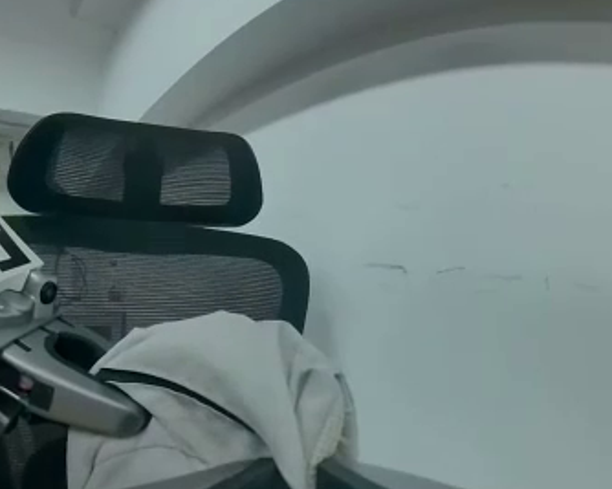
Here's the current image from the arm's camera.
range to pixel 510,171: 0.338 metres.
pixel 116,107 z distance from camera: 1.162 metres.
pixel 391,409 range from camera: 0.381 metres.
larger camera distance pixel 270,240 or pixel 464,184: Pixel 270,240.
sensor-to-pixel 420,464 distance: 0.327 metres.
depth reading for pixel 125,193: 0.380 metres.
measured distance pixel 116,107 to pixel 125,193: 1.167 metres.
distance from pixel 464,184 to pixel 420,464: 0.435 metres.
